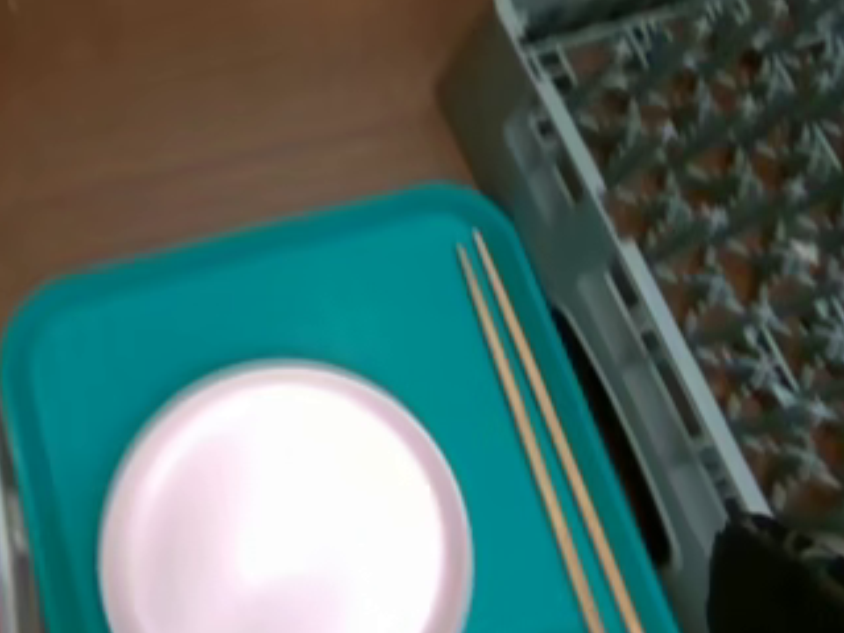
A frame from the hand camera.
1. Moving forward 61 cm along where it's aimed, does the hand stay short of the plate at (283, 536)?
No.
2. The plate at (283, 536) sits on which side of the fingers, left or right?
Left.
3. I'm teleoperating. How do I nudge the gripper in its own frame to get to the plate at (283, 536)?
Left by 1.2 cm, down by 25.7 cm, forward by 26.0 cm.
